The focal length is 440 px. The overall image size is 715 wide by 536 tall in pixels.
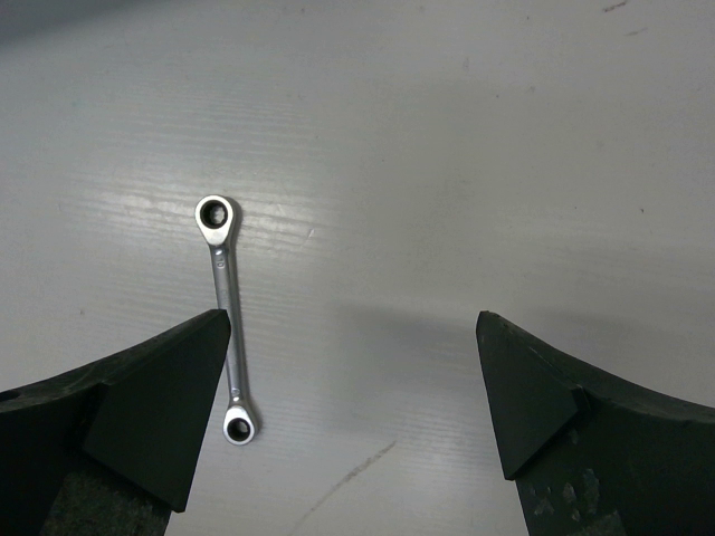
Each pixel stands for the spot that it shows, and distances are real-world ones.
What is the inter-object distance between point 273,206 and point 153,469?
0.16 metres

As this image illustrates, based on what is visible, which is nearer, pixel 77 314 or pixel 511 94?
pixel 511 94

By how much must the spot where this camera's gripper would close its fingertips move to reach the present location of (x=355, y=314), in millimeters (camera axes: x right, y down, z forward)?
(0, 8, 89)

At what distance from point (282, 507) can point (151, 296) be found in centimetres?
14.0

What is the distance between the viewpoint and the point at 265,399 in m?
0.24

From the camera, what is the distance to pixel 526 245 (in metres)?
0.23

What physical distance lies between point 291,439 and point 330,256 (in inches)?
4.11

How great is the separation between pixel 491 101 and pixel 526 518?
0.637 ft

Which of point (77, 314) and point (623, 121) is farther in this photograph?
point (77, 314)

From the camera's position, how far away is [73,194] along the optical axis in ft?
0.81

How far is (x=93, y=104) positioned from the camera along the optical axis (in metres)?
0.24

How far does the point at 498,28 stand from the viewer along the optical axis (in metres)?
0.23

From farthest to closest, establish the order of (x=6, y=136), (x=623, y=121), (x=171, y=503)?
(x=6, y=136) → (x=623, y=121) → (x=171, y=503)

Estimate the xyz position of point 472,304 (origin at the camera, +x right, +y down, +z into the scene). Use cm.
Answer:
(5.5, 2.1, 23.3)

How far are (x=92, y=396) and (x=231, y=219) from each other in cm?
16.6

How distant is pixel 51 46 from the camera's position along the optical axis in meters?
0.25

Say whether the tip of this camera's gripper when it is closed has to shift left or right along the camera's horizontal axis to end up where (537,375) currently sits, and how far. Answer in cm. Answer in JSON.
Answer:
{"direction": "right", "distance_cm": 4.3}

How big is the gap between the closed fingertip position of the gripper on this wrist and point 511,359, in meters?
0.06

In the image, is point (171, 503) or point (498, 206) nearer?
point (171, 503)

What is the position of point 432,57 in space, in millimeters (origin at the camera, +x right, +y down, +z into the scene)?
(34, -109, 230)

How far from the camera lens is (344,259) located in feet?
0.78

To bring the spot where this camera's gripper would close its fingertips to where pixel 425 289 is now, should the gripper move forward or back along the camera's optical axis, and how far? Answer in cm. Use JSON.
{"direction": "forward", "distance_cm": 8.5}

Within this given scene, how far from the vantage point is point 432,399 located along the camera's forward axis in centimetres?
23.6

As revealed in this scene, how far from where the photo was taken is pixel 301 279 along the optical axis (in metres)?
0.24

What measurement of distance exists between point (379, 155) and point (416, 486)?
18.1 cm

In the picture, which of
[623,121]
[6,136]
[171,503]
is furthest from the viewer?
[6,136]

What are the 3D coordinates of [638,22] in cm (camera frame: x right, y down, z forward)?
(13.8, -12.4, 22.1)
